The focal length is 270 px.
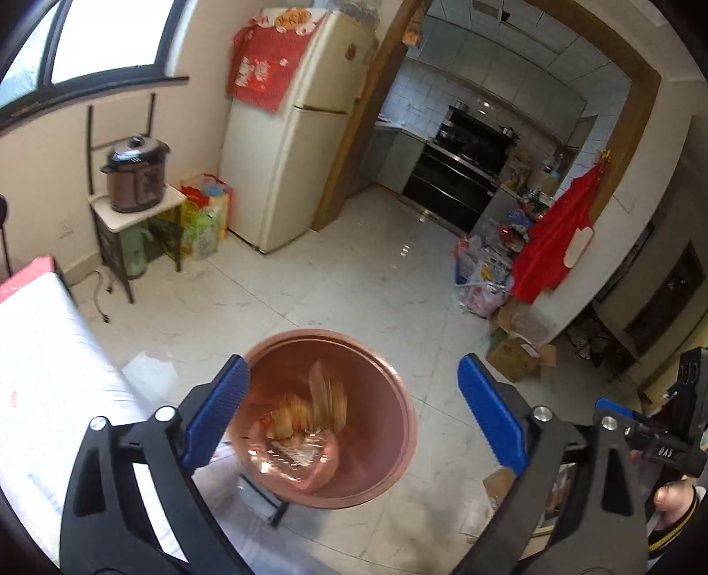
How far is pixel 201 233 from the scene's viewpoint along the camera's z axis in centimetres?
121.5

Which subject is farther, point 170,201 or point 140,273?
point 140,273

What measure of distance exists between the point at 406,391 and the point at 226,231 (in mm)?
1502

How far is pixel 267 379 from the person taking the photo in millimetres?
359

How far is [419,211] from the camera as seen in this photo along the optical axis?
9.696 ft

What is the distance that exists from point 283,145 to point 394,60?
0.91 m

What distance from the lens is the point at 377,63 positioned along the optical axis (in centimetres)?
116.3

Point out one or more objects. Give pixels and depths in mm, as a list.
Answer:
- round copper-pink plastic bin (398, 425): 351 mm

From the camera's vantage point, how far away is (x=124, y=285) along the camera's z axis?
891 millimetres

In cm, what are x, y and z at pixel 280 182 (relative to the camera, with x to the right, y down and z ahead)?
(-35.9, -49.3, 123.7)

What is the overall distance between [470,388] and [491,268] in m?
2.10

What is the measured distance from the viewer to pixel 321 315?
1.37m

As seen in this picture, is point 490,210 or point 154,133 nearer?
point 154,133

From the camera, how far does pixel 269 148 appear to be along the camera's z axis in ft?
3.79

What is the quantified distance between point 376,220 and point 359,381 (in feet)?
6.97

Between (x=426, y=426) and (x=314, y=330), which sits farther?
(x=426, y=426)

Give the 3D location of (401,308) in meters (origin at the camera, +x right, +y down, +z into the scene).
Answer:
(0.285, 0.148, 1.637)

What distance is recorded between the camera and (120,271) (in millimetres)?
876
